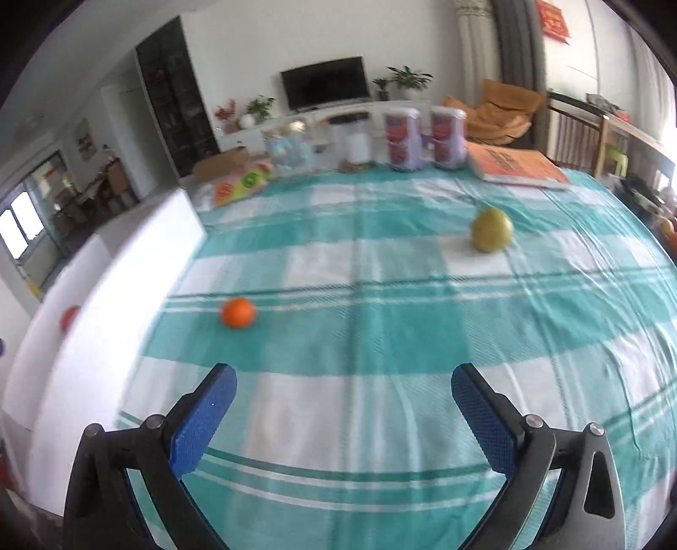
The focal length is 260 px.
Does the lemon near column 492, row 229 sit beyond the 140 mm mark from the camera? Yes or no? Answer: yes
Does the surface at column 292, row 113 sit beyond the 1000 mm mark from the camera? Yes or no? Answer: yes
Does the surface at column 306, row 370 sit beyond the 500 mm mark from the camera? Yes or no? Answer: no
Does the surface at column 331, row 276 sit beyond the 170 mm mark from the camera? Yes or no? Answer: yes
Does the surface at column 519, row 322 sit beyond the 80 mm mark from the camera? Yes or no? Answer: yes
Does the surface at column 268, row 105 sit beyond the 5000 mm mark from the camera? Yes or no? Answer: no
